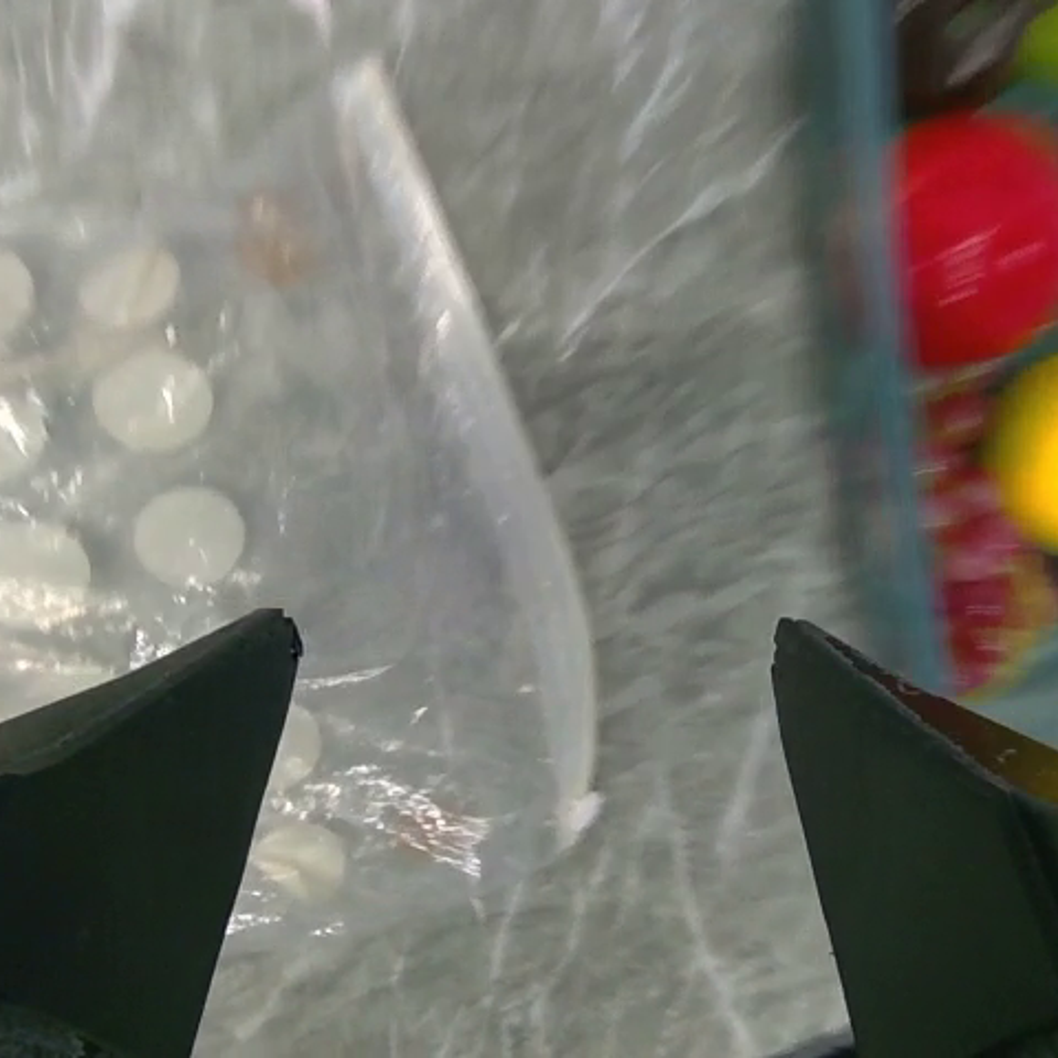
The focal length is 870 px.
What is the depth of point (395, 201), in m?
0.263
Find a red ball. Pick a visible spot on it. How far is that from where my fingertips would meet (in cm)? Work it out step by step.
Where the fingertips would meet: at (531, 637), depth ≈ 14.9 cm
Red ball: at (992, 181), depth ≈ 24.5 cm
Forward = object depth - fingertip depth = 24.5 - 14.9 = 9.6 cm
Right of the fingertips ≈ 12.9 cm
Down from the fingertips ≈ -11.9 cm
Straight-line distance = sqrt(forward^2 + right^2 + down^2) = sqrt(9.6^2 + 12.9^2 + (-11.9)^2) = 20.0 cm
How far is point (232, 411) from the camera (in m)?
0.259
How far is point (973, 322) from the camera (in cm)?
25.7
